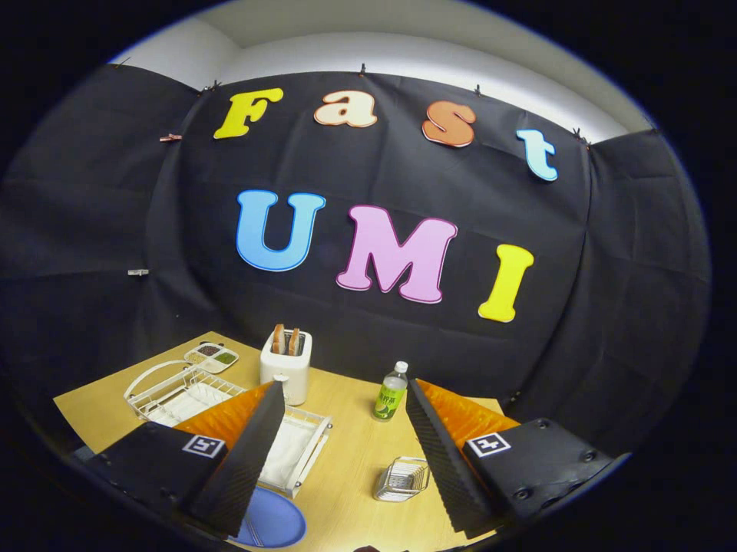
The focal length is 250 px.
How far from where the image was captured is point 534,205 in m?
0.78

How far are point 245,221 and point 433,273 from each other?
2.320 feet

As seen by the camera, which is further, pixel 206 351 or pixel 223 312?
pixel 223 312

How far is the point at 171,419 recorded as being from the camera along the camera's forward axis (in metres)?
0.34

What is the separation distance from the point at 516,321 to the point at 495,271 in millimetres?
241

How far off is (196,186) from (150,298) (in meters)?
0.60

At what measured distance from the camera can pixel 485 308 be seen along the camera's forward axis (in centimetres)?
82.9

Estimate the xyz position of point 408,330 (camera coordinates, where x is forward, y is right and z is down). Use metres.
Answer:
(0.846, 0.142, 0.217)

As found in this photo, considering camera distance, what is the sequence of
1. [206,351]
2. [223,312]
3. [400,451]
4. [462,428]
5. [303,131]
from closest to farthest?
[462,428] < [400,451] < [206,351] < [303,131] < [223,312]

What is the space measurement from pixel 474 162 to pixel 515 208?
0.24m

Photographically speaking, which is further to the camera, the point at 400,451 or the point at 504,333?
the point at 504,333

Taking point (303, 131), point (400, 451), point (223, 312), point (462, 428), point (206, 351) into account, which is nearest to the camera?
point (462, 428)

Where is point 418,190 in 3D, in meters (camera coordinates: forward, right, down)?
(0.800, 0.171, -0.334)

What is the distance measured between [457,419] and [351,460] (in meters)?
0.50

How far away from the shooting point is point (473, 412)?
9.4 cm

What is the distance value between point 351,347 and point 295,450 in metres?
0.49

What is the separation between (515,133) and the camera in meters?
0.76

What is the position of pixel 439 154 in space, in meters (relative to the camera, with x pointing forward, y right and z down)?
(0.783, 0.262, -0.502)

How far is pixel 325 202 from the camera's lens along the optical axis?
81.6cm

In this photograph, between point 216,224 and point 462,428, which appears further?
point 216,224

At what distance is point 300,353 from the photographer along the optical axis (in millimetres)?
610

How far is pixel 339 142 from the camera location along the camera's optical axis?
0.79m

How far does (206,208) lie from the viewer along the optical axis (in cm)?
83.9
